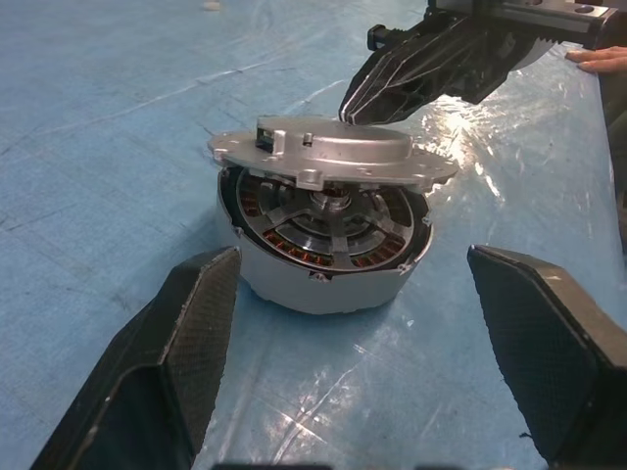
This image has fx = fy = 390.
Measured in 3D, the distance from the round silver metal motor housing located at (323, 279) to the thin-spoked rotor located at (327, 221) is 2.8 cm.
Measured in 3D, the distance from pixel (446, 399) to pixel (437, 163) is 9.1 cm.
Measured in 3D, the distance from pixel (216, 155) to pixel (232, 430) is 9.3 cm.
Measured in 3D, the distance from pixel (167, 388) to pixel (525, 211) is 25.6 cm.
